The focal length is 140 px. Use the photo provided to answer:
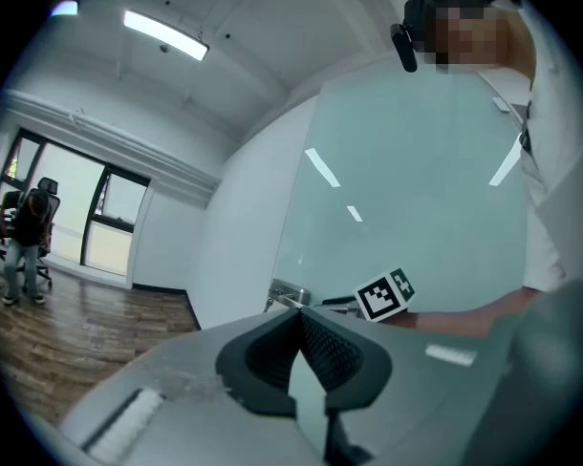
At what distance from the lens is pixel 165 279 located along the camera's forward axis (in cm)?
191.9

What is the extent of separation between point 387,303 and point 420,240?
8.36 inches

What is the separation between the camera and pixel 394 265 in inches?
11.99

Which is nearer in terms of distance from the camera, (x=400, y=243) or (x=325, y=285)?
(x=400, y=243)

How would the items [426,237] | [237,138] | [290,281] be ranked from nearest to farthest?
[426,237]
[290,281]
[237,138]

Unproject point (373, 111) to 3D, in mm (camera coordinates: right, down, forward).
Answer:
(333, -503, 439)

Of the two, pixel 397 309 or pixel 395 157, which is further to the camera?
pixel 395 157

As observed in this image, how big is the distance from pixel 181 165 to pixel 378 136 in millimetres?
2347

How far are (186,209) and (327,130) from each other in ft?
8.18

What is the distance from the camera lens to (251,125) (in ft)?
7.56

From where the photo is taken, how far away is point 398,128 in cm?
35.9

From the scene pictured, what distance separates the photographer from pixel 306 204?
1.801 feet

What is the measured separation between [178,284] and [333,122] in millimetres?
2982

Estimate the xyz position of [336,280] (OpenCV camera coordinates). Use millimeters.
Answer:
(131, 137, 395)

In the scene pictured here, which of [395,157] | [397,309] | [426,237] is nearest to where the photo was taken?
[397,309]

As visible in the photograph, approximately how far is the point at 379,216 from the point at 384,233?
51 millimetres

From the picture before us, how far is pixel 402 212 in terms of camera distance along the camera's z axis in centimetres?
31.8

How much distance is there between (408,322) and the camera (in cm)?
16.3

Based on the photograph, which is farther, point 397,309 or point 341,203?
point 341,203

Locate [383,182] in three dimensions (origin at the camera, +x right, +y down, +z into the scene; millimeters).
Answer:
(271, -148, 369)

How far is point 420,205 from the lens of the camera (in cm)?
29.0

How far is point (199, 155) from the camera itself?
2.07 metres

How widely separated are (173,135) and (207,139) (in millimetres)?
604
